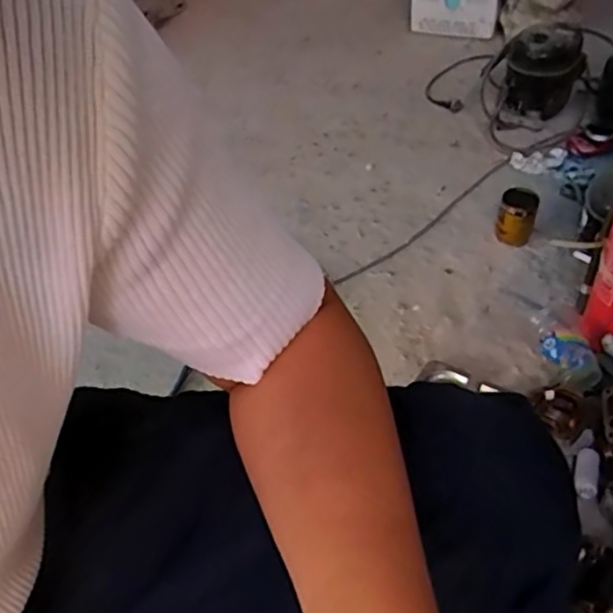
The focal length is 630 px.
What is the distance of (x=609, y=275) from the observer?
89.9 cm

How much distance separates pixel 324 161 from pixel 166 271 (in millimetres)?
1246

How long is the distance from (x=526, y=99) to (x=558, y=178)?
0.757 feet

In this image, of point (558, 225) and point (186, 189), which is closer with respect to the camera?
point (186, 189)

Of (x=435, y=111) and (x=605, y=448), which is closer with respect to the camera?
(x=605, y=448)

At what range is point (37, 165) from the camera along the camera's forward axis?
0.179 metres

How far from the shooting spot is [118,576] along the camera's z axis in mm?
448

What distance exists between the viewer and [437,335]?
1.034 m

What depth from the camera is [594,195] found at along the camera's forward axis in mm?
1088

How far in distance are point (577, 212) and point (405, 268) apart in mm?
340

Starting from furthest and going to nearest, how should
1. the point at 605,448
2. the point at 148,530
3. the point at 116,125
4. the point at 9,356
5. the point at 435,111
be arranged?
1. the point at 435,111
2. the point at 605,448
3. the point at 148,530
4. the point at 9,356
5. the point at 116,125

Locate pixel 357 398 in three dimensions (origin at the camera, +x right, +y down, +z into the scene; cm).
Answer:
(2.4, 4.3, 29.8)

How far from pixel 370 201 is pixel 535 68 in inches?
19.34

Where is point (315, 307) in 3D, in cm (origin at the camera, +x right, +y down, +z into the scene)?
(0.5, 0.1, 31.8)

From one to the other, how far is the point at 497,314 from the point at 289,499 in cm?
85.9

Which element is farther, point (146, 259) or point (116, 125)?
point (146, 259)

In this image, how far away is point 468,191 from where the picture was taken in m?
1.289

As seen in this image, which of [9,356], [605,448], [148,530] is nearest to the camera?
[9,356]

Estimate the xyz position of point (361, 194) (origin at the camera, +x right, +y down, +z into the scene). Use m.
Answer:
(0.115, -0.234, 1.323)

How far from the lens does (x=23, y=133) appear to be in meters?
0.171

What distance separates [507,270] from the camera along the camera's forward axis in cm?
114.7

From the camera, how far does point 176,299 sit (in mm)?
252

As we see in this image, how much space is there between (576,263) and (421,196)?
0.344 metres
